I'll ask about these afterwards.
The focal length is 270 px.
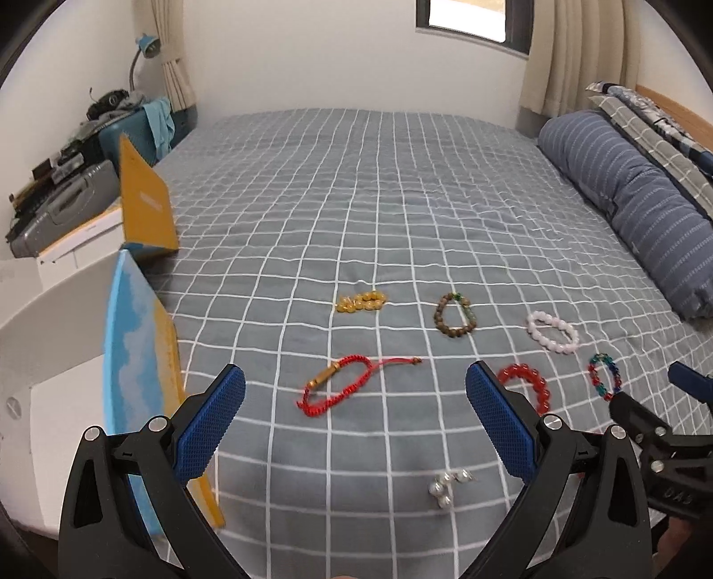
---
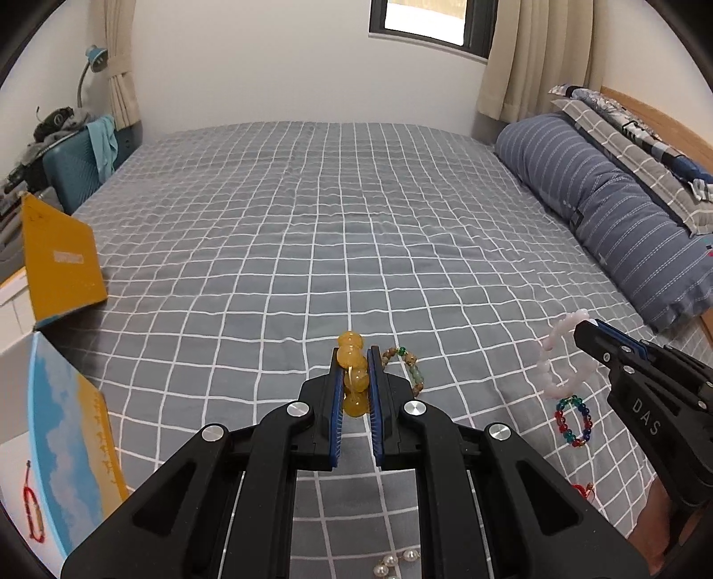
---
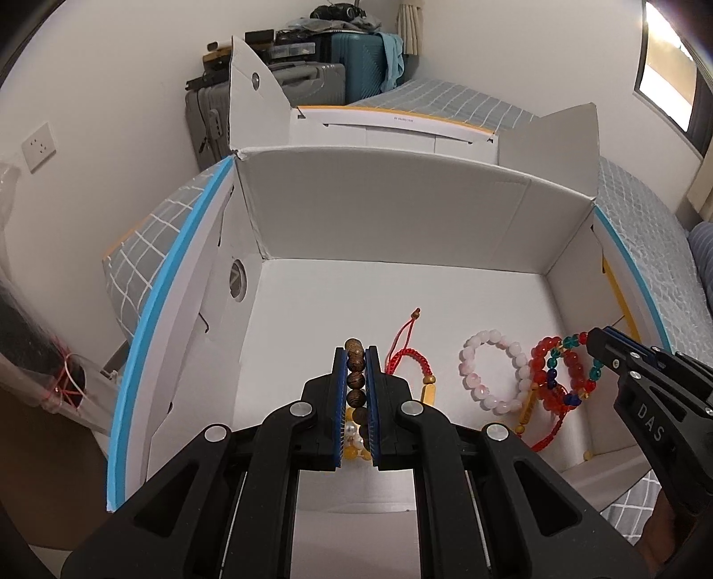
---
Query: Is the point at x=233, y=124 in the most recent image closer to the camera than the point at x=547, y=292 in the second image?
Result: yep
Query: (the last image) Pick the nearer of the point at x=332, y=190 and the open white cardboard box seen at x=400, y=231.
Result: point at x=332, y=190
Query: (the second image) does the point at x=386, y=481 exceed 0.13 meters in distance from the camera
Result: yep
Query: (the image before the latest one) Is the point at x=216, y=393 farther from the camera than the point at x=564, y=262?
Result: nope
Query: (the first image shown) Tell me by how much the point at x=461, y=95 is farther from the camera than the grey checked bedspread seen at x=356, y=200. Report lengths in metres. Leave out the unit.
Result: 0.342
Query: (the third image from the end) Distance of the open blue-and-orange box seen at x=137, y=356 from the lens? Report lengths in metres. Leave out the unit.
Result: 0.153
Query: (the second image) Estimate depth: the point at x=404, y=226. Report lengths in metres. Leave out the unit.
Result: 0.495
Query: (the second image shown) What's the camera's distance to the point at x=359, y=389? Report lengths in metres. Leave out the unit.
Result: 0.100
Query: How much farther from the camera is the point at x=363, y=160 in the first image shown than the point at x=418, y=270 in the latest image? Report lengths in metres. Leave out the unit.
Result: 0.389
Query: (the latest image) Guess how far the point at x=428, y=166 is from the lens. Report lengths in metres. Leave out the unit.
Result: 0.181
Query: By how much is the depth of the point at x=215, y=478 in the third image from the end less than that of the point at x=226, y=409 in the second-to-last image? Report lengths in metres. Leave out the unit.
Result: 0.046
